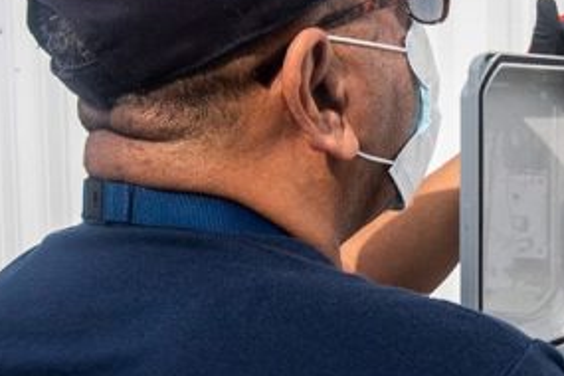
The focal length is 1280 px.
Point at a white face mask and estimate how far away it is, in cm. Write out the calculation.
Position in the image: (426, 113)
Endpoints: (410, 202), (412, 24)
Apparent size = √((412 − 410)² + (202 − 24)²) = 178 px
Actual size ≈ 12.6 cm
Depth = focal length × actual size ÷ apparent size = 1280 × 12.6 ÷ 178 = 90.6 cm
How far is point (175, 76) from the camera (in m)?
0.753
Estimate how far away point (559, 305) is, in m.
1.141
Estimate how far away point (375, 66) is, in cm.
84.5
